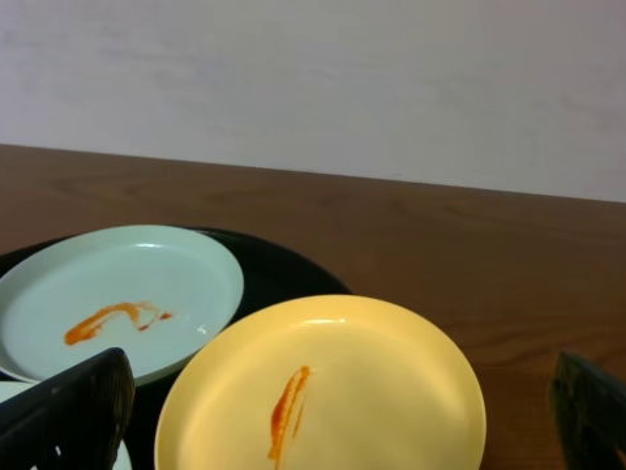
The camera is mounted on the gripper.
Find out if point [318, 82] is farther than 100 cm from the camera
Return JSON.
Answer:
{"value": false}
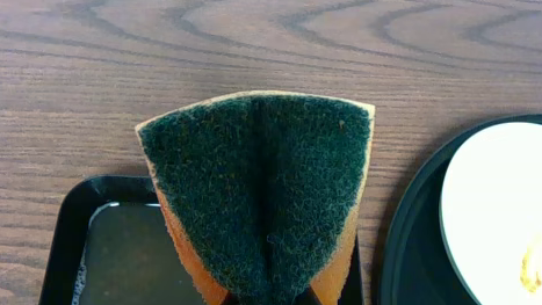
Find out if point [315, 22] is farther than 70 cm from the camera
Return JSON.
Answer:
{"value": false}
